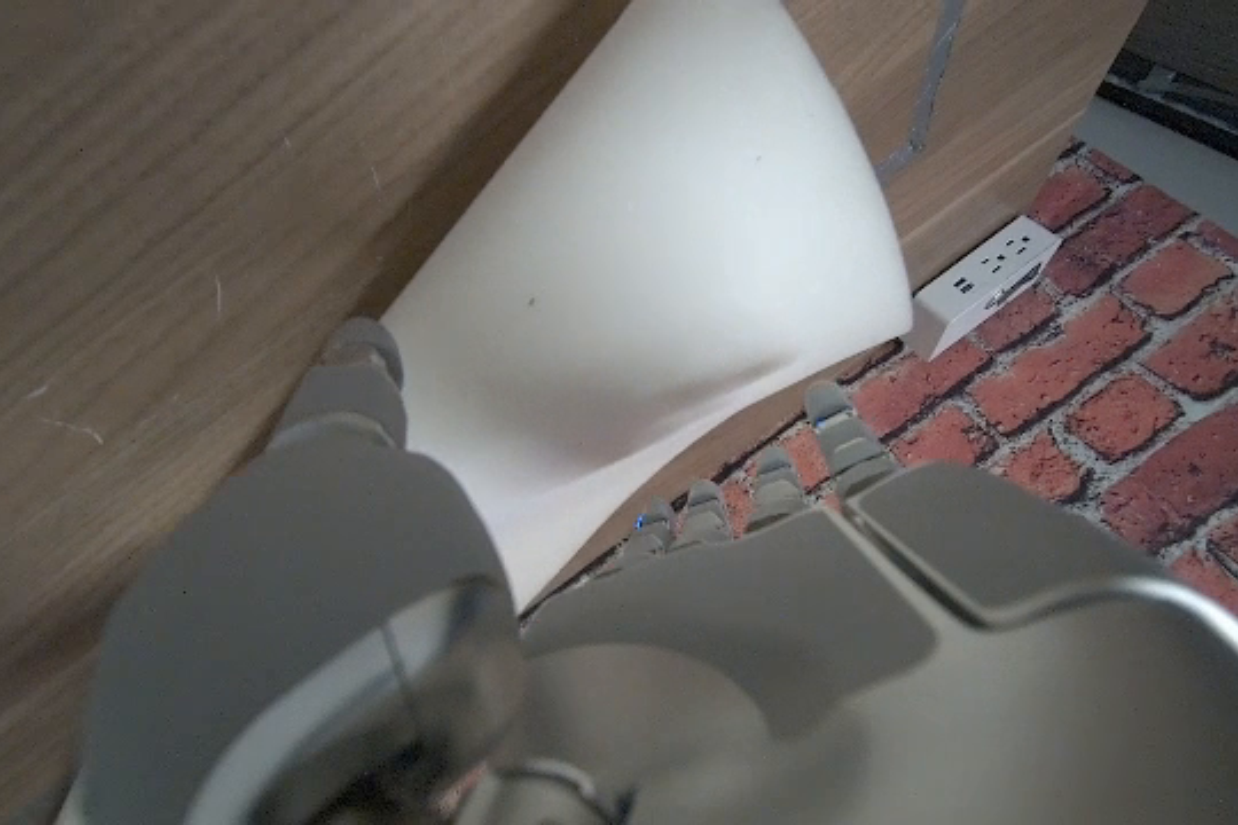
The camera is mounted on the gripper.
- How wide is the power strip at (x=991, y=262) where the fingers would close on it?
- roughly 5.8 centimeters
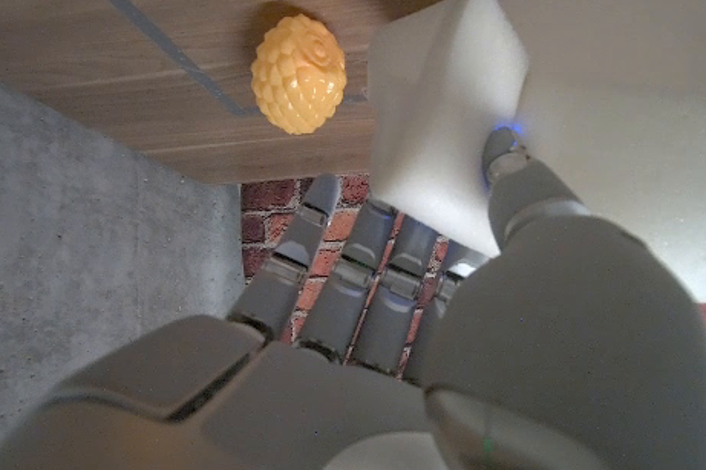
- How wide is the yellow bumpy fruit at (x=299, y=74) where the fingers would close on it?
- roughly 9.4 centimeters
